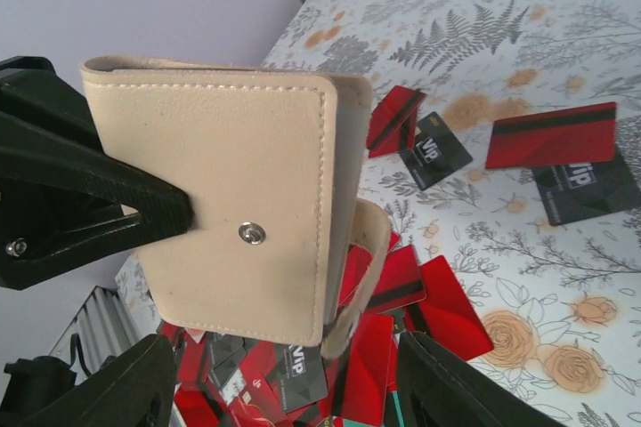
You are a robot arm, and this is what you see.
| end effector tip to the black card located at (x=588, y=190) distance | 28.6 centimetres |
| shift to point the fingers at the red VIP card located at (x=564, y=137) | 21.6 centimetres right, then 0.0 centimetres up |
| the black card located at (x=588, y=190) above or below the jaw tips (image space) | above |
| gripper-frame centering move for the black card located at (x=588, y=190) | 21.3 centimetres right, then 2.8 centimetres down |
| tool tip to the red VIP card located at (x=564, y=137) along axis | 23.2 centimetres |
